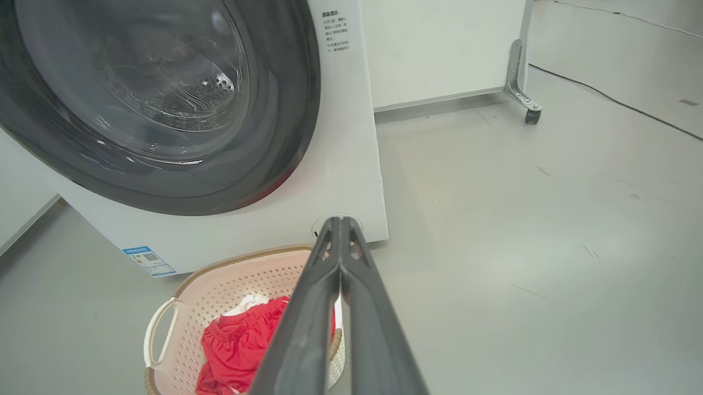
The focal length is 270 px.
> need distance pixel <463, 223> to pixel <456, 50>
Give it in centimeters. A rough figure will do.
Approximately 64 centimetres
> What is the depth value of pixel <144, 266>? Give it in centimeters. A rough figure will do.
Approximately 64 centimetres
> Of pixel <66, 263> and pixel <211, 192>, which one is farther from the camera?
Pixel <66, 263>
> Please give distance of pixel <66, 263> from the basket at pixel <230, 285>. Give it in centimeters. A rough figure will do.
Approximately 79 centimetres
> Pixel <463, 223> is how far from the camera? Give it in centimeters. A rough figure will do.
Approximately 67 centimetres
> What is the depth value of pixel <91, 52>? Give it in centimeters. A rough figure will do.
Approximately 37 centimetres
> Which has the larger depth value, pixel <456, 50> or the basket at pixel <230, 285>?
Pixel <456, 50>
> Kindly provide the distance between pixel <352, 199> and pixel <91, 52>. Give it in centimeters. A rough figure will do.
Approximately 45 centimetres
